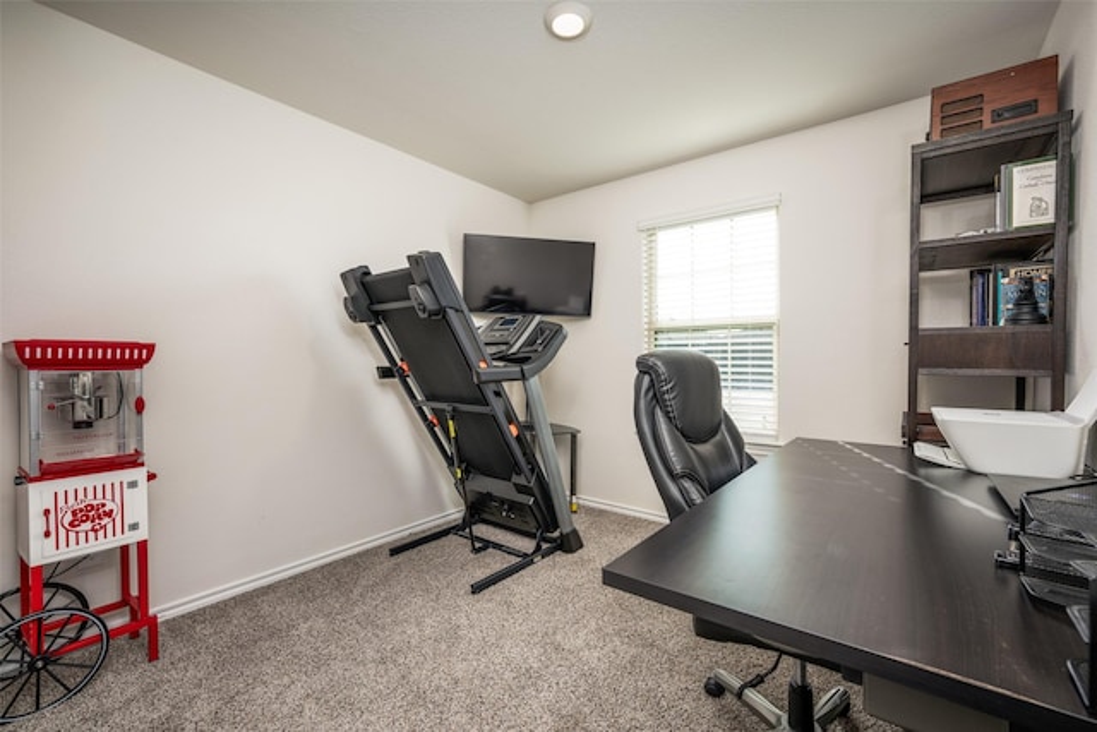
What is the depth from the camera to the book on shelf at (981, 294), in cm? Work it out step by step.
Opposite edges: (981, 268), (981, 326)
Physical size across the line of sight ≈ 25.5 cm
Size in the image = 326 - 268 = 58 px
Focal length ≈ 470 px
Depth = focal length * physical size / size in the image = 470 * 25.5 / 58 = 206.6 cm
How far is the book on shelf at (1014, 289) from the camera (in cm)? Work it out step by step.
Opposite edges: (1015, 264), (1015, 324)
Physical size across the line of sight ≈ 24.4 cm
Size in the image = 324 - 264 = 60 px
Depth = focal length * physical size / size in the image = 470 * 24.4 / 60 = 191.1 cm
